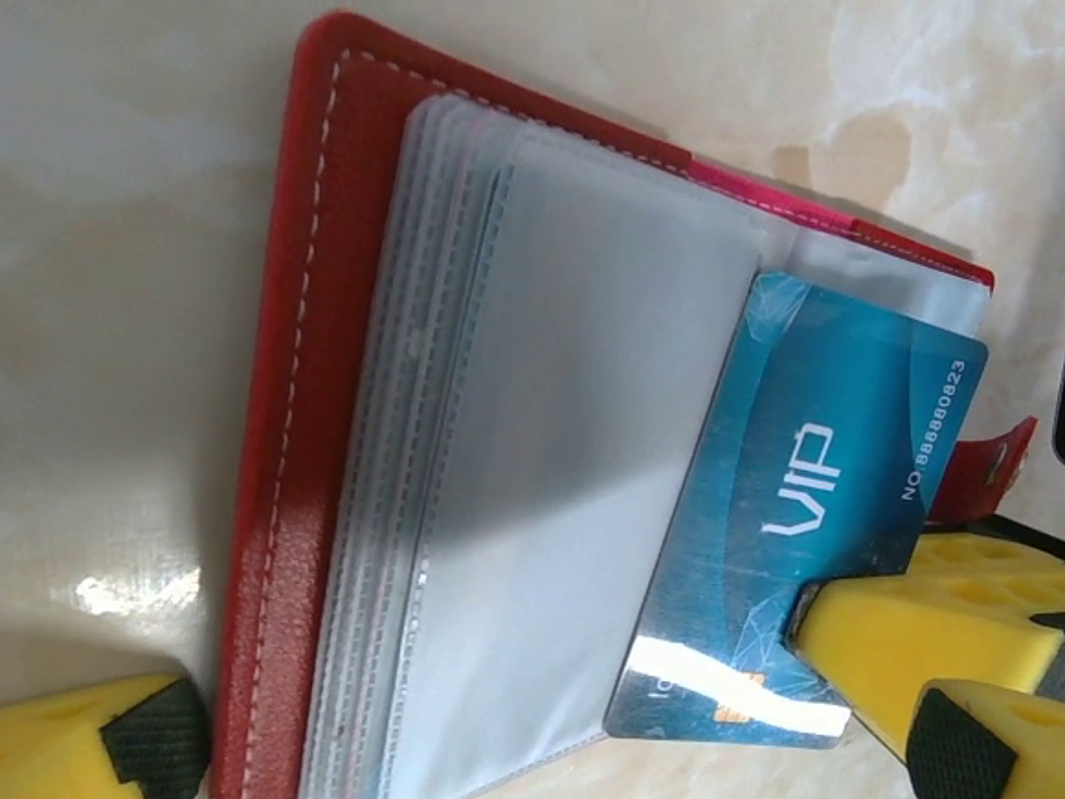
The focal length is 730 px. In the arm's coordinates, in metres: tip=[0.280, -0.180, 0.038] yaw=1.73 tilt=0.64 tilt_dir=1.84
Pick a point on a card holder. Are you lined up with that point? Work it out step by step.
Card holder: at (318, 366)
Going straight down, the gripper lands at: (501, 661)
Offset right in the picture ≈ -0.018 m
Offset up in the picture ≈ 0.044 m
Picture right, in the arm's axes = (cos(yaw), sin(yaw)) = (cos(1.73), sin(1.73)) = (-0.159, 0.987)
Picture up, in the arm's axes = (-sin(yaw), cos(yaw)) = (-0.987, -0.159)
Move = offset right · picture right + offset up · picture up = -0.018 · (-0.159, 0.987) + 0.044 · (-0.987, -0.159) = (-0.041, -0.025) m
Goal = tip + move = (0.280, -0.180) + (-0.041, -0.025) = (0.239, -0.205) m
Distance to move = √((-0.041)² + (-0.025)²) = 0.048 m
Lined up (within 0.02 m)? 0.048 ≥ 0.02, so no
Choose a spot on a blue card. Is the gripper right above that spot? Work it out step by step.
Blue card: at (814, 480)
Going straight down, the gripper lands at: (501, 661)
Offset right in the picture ≈ 0.061 m
Offset up in the picture ≈ 0.015 m
Picture right, in the arm's axes = (cos(yaw), sin(yaw)) = (cos(1.73), sin(1.73)) = (-0.159, 0.987)
Picture up, in the arm's axes = (-sin(yaw), cos(yaw)) = (-0.987, -0.159)
Move = offset right · picture right + offset up · picture up = 0.061 · (-0.159, 0.987) + 0.015 · (-0.987, -0.159) = (-0.025, 0.058) m
Goal = tip + move = (0.280, -0.180) + (-0.025, 0.058) = (0.255, -0.122) m
Distance to move = √((-0.025)² + 0.058²) = 0.063 m
Lined up (within 0.02 m)? 0.063 ≥ 0.02, so no
